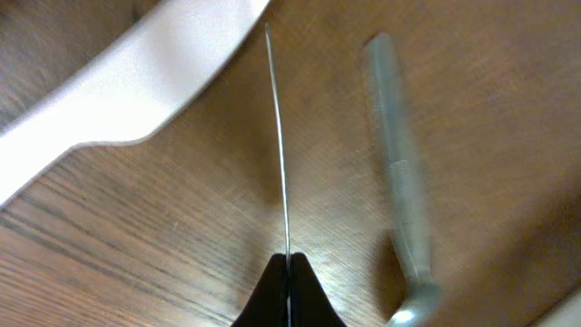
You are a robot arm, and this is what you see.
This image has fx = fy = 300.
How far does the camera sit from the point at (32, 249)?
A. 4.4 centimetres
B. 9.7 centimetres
B

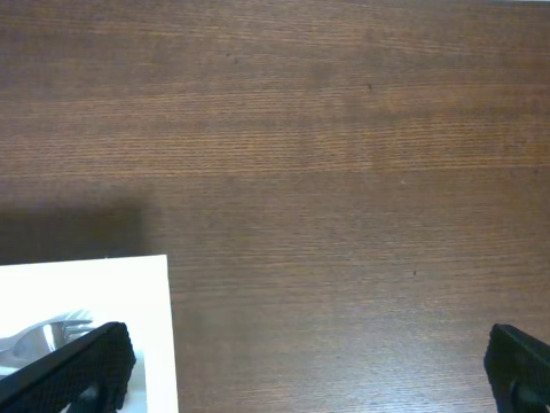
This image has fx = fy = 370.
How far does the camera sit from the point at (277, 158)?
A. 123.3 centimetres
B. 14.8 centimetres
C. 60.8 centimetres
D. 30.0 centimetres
D

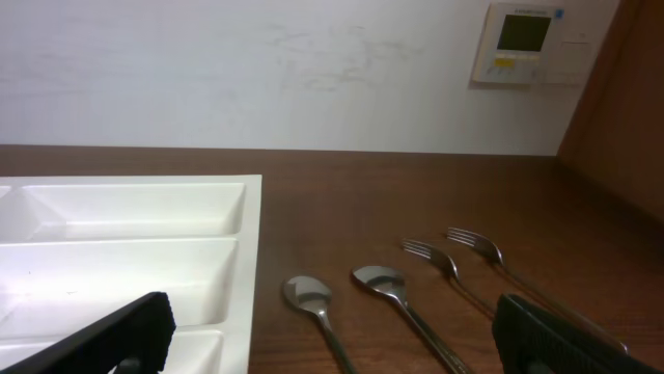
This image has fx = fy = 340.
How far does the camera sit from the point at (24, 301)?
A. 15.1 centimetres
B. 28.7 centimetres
B

